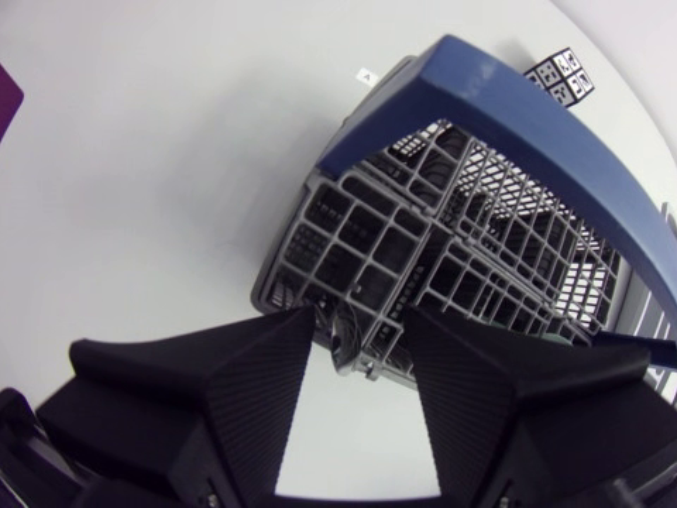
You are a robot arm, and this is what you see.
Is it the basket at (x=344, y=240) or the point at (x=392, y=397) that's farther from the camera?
point at (x=392, y=397)
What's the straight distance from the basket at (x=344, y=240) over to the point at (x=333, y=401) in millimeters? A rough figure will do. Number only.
179
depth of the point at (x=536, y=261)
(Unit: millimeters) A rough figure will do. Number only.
155
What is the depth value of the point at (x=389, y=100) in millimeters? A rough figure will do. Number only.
63
